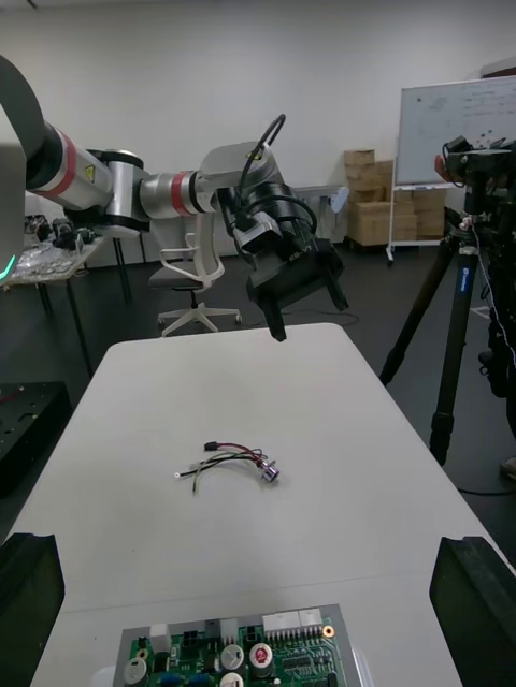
viewer distance to the harness located at x=269, y=470 ... 2.4 feet
more distant: the point at x=303, y=317 or the point at x=470, y=474 ... the point at x=303, y=317
farther one between the board located at x=238, y=649 and the point at x=212, y=540 ... the point at x=212, y=540
point-to-point distance the harness located at x=269, y=470–the board located at x=238, y=649 ... 1.3 feet
the point at x=187, y=228 depth estimate ... 16.1 feet
depth reading for the point at x=440, y=336 ... 9.9 feet
viewer distance to the point at x=456, y=167 ... 3.3 feet
the point at x=159, y=300 range from camera ... 12.8 feet
